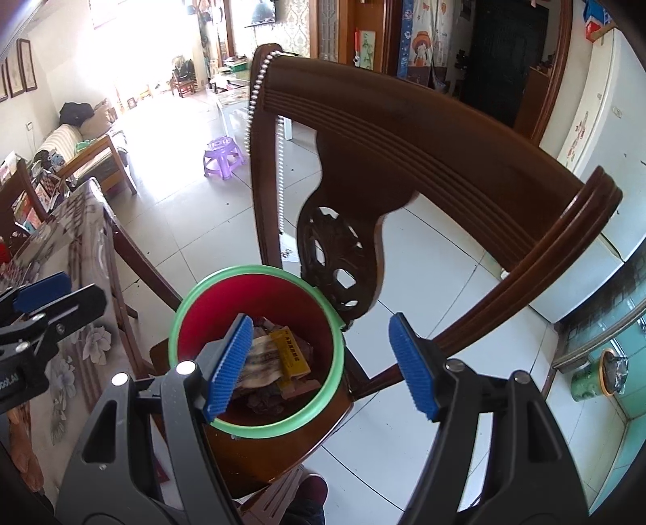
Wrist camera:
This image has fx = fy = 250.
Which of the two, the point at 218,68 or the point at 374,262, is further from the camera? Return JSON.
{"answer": "point at 218,68"}
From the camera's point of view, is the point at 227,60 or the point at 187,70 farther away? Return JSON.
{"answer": "point at 187,70"}
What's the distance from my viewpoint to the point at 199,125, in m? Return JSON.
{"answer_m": 2.33}
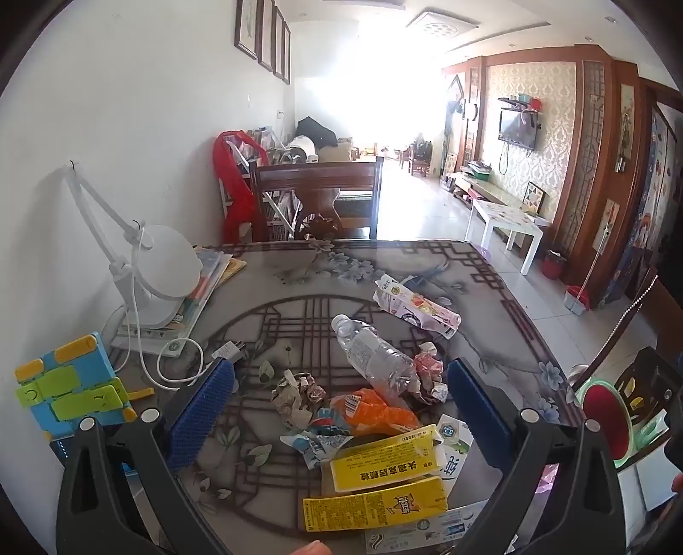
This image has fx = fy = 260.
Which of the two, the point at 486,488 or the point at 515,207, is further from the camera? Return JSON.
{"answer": "point at 515,207"}
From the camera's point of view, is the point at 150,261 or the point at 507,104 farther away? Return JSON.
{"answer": "point at 507,104"}
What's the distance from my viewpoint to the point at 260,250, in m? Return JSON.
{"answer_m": 0.68}
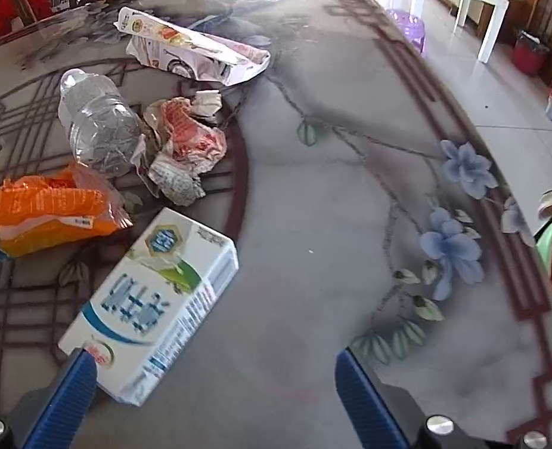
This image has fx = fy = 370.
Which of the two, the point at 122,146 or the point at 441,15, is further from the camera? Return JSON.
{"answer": "point at 441,15"}
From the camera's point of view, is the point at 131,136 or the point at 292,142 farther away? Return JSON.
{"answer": "point at 292,142"}
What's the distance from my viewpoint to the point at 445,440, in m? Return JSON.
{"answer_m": 0.07}
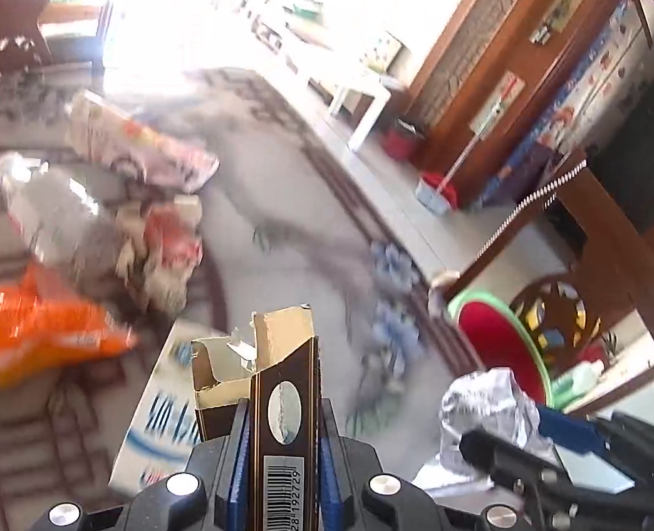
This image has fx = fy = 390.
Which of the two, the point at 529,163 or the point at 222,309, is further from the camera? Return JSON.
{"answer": "point at 529,163"}
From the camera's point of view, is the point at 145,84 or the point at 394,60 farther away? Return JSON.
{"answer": "point at 394,60"}
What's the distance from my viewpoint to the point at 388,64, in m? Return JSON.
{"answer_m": 2.64}
